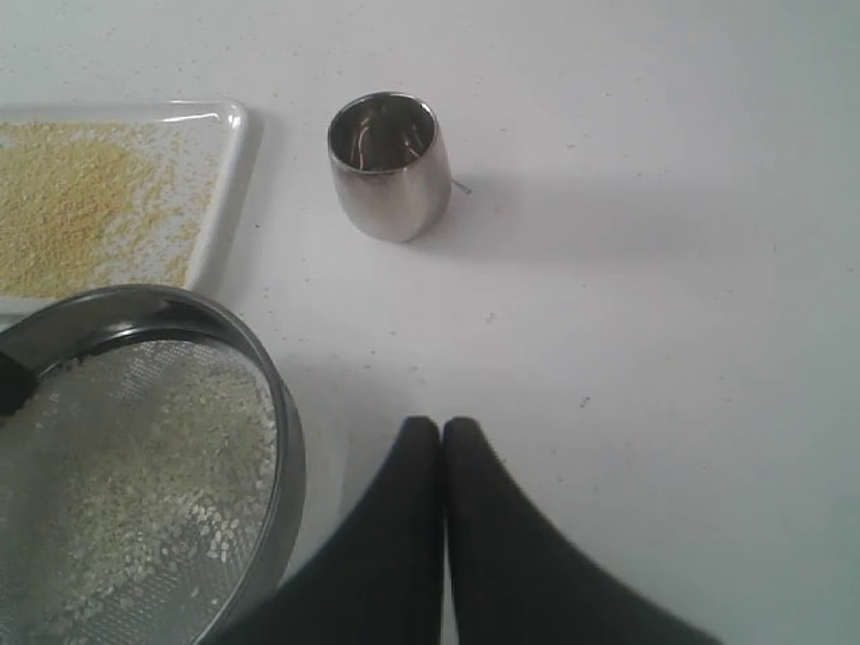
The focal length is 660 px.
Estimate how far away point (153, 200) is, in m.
0.48
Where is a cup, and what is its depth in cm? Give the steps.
Location: (386, 147)
Edges: (372, 94), (407, 241)
Size in the image = sqrt((407 - 372)^2 + (241 - 94)^2) = 151 px
Physical size: about 9.6 cm
Distance from the camera = focal length * physical size / size in the image = 660 * 9.6 / 151 = 42.0 cm
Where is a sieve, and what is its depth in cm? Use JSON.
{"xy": [153, 450], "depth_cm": 32.7}
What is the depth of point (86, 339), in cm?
34.2
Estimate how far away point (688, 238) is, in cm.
43.3
